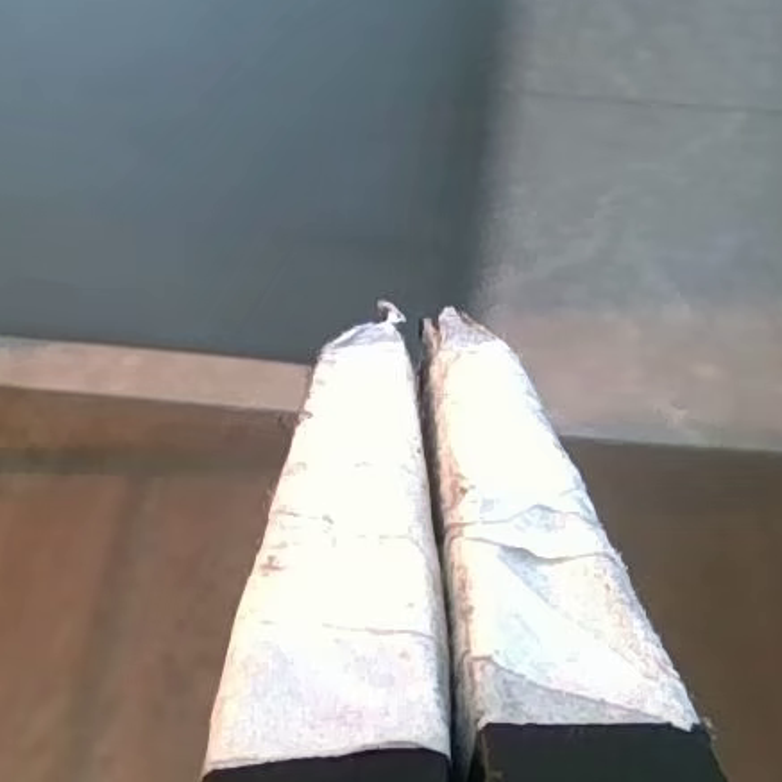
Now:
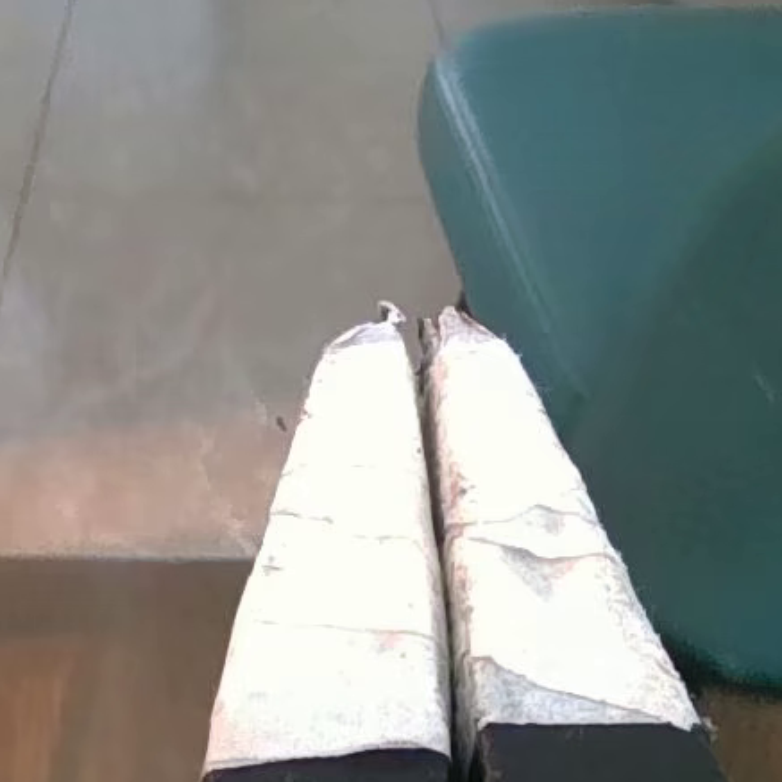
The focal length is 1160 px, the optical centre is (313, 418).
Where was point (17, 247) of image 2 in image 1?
hidden
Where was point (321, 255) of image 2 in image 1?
[717, 161]
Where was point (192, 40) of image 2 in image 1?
out of view
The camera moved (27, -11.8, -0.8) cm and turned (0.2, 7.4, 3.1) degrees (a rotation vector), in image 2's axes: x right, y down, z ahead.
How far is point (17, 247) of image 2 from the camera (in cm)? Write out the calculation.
Same point in image 1: hidden, so can't triangulate
Estimated depth ≈ 137.5 cm
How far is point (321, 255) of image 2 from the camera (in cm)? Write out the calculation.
Same point in image 1: (717, 161)
Lens distortion: small
With the camera's turn undone = (717, 161) rotated by (-0.2, -7.4, -3.1) degrees = (542, 157)
Disparity in x = 542 − 321 = 221 px
Pixels from centre = 542 − 313 = 229 px
Depth = (focal length × move right − pixels from centre × move ahead) / disparity = (1160 × 27 − 229 × (-0.8)) / 221 = (31320 − (-183.2)) / 221 = 31503.2 / 221 = 142.5 cm
